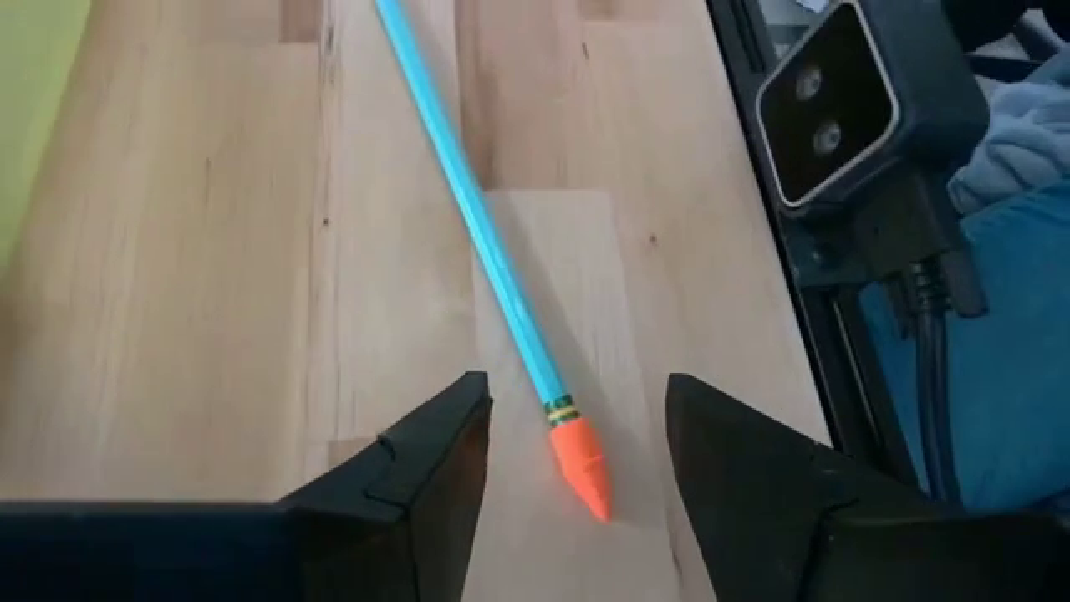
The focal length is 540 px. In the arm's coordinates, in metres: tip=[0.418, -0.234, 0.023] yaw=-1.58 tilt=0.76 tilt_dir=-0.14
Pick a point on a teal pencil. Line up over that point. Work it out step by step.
Teal pencil: pixel (477, 219)
Spot straight below the gripper: (564, 427)
Gap right in the image ≈ -0.026 m
Gap up in the image ≈ 0.059 m
Image right, in the arm's axes = (cos(yaw), sin(yaw)) = (cos(-1.58), sin(-1.58)) = (-0.009, -1.000)
Image up, in the arm's axes = (-sin(yaw), cos(yaw)) = (1.000, -0.009)
Move = gap right * image right + gap up * image up = -0.026 * (-0.009, -1.000) + 0.059 * (1.000, -0.009) = (0.059, 0.025) m
New position = tip + move = (0.418, -0.234) + (0.059, 0.025) = (0.477, -0.209) m
Distance to move = sqrt(0.059^2 + 0.025^2) = 0.064 m
Lined up to begin with (within 0.02 m)? 0.064 >= 0.02, so no
